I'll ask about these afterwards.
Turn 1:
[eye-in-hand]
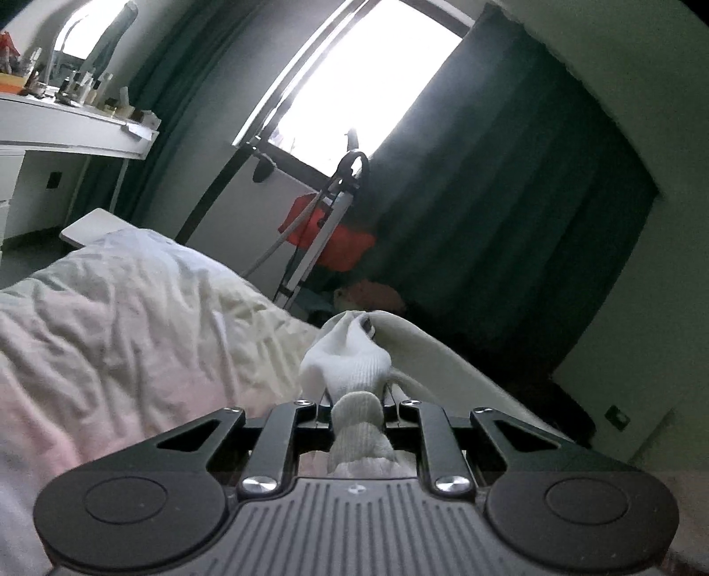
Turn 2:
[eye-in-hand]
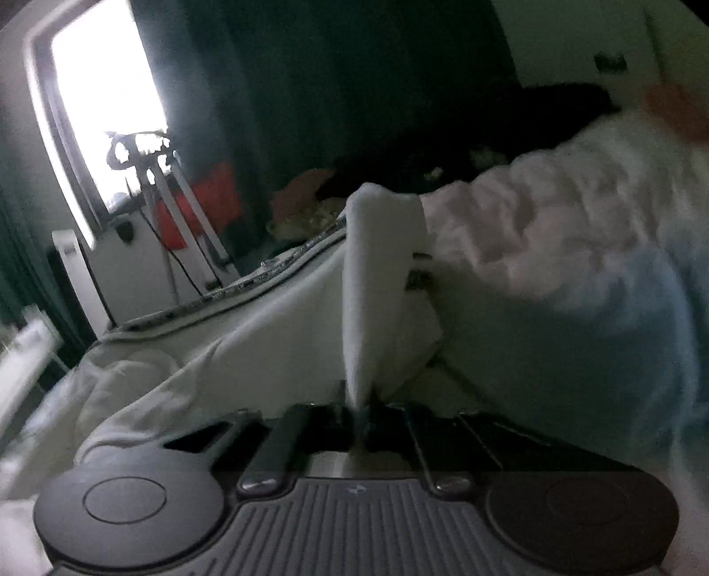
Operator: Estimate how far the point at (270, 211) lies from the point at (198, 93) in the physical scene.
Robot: About 0.6 m
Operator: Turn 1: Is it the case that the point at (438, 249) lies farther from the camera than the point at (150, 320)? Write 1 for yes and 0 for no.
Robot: 1
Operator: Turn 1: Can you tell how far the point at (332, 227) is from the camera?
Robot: About 1.1 m
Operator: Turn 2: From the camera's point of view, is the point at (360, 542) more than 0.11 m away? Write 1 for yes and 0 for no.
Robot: 0
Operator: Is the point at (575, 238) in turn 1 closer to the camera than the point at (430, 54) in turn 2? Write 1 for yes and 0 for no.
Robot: 0
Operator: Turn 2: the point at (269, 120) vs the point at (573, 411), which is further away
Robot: The point at (269, 120)
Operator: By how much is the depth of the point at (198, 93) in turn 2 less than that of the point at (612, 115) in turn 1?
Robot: 0.4 m
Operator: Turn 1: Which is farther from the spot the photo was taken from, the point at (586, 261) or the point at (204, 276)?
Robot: The point at (586, 261)
